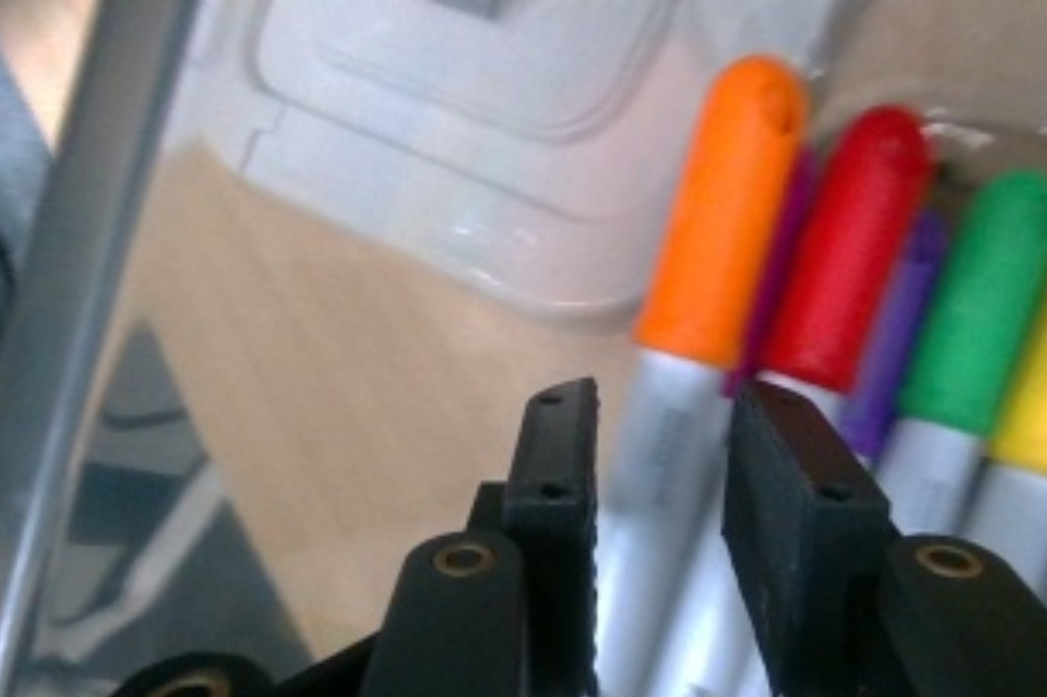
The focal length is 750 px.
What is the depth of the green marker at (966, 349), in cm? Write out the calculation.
Physical size ≈ 1.6 cm
Edges: (920, 331), (1013, 367)
Apparent size = √((1013 − 920)² + (367 − 331)²) = 100 px
Depth = focal length × physical size ÷ apparent size = 750 × 1.6 ÷ 100 = 12.0 cm
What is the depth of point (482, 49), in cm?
18.1
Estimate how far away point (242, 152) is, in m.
0.206
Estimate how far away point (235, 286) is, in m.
0.211
